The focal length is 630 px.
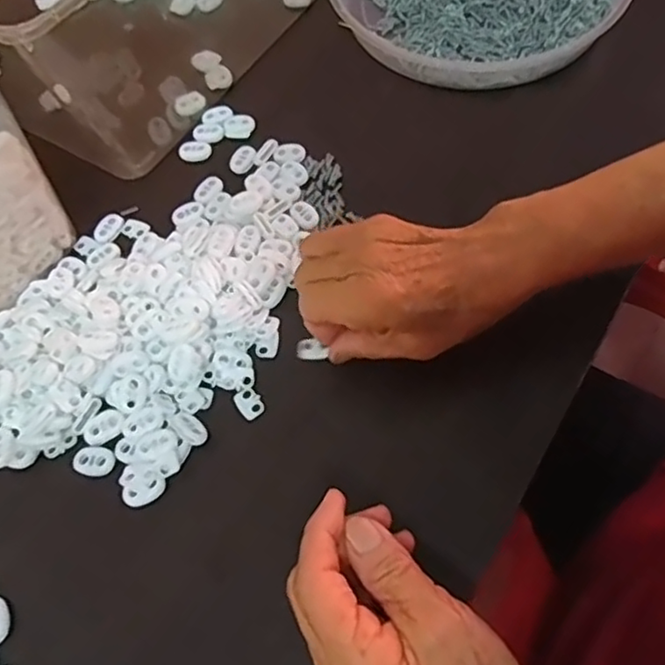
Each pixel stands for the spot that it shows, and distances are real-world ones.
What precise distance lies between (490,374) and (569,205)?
4.37 inches

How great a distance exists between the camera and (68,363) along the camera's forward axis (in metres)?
0.37

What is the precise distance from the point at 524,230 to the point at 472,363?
3.77 inches

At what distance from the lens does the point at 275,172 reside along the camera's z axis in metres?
0.43

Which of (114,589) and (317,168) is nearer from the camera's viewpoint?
(114,589)

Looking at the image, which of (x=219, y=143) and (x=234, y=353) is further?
(x=219, y=143)

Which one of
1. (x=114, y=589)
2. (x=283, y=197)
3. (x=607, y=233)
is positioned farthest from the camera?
(x=283, y=197)

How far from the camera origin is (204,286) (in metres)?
0.38

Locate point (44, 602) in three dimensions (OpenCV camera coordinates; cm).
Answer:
(-14.3, 13.4, 33.5)

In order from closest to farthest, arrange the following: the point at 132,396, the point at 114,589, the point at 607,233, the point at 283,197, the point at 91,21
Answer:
the point at 607,233
the point at 114,589
the point at 132,396
the point at 283,197
the point at 91,21

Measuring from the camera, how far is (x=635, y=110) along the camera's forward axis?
457mm

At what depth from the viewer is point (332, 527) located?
281 millimetres

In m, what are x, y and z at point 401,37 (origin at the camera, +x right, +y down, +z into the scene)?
(0.054, -0.232, 0.479)

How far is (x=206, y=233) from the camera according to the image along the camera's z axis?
404 mm

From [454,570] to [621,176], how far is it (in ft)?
0.70

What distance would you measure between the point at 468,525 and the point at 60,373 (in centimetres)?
24.0

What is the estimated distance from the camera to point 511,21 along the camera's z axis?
0.47m

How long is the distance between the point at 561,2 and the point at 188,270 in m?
0.34

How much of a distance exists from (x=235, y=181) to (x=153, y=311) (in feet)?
0.38

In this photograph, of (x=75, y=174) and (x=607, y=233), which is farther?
(x=75, y=174)

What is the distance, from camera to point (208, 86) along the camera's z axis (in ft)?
1.58

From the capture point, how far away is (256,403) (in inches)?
14.46

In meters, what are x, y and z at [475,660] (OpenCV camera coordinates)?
(0.056, 0.126, 0.247)
